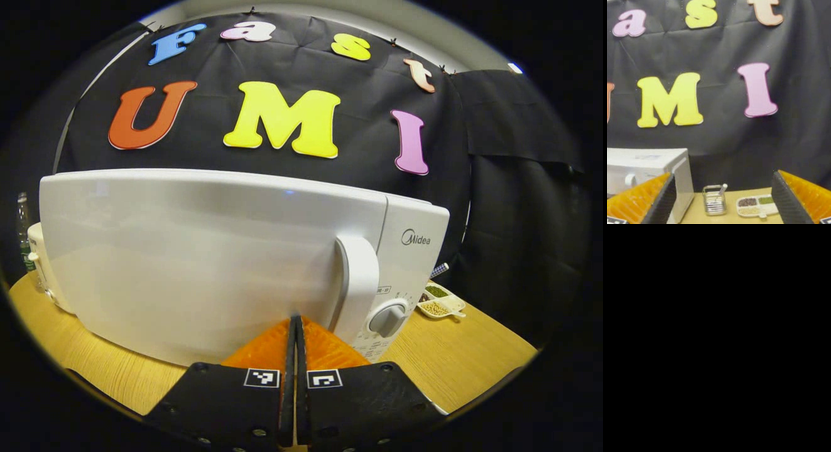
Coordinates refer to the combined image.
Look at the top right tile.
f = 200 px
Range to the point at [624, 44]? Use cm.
104.2 cm.

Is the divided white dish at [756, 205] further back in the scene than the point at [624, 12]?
No.

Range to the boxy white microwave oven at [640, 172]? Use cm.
50.7 cm.

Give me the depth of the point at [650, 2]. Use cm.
106.7 cm.

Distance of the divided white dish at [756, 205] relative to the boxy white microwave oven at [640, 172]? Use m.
0.408 m.

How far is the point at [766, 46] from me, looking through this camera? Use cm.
97.0 cm.

